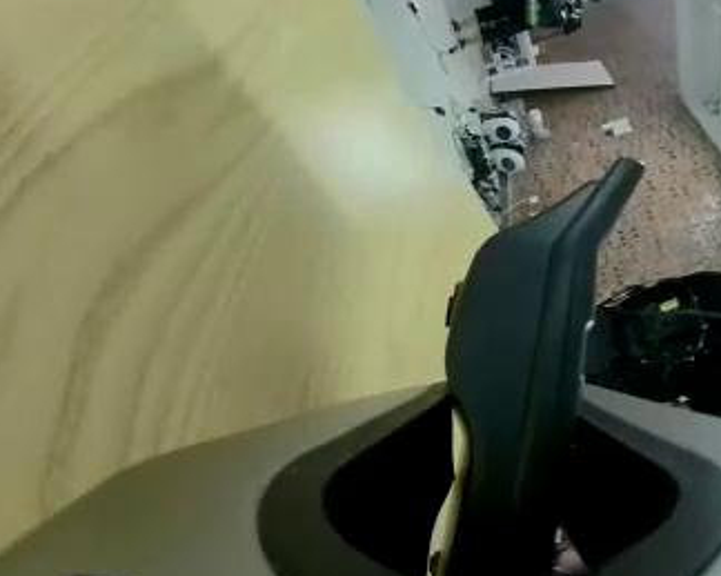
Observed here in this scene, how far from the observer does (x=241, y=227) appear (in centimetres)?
14.3

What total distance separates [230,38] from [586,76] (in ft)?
17.39

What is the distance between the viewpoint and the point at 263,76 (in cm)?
15.5

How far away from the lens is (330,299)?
0.18m

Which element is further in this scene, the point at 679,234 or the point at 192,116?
the point at 679,234

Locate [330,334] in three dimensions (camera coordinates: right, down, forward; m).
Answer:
(-0.015, 0.023, 0.174)

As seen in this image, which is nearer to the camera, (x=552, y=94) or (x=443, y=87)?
(x=443, y=87)

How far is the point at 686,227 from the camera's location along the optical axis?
6.488ft

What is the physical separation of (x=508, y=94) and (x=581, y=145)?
5.138 feet

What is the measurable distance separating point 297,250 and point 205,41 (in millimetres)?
103

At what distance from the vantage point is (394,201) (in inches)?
9.45

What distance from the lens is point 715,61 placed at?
1.67 m

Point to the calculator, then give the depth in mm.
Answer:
(526, 332), 80 mm

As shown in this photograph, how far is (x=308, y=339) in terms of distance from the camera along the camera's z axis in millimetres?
163

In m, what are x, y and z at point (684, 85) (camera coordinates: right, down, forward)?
(3.637, -2.317, 2.221)

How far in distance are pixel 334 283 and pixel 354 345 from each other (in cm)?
3.4

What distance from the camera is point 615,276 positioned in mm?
2275

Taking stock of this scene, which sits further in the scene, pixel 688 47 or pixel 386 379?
pixel 688 47
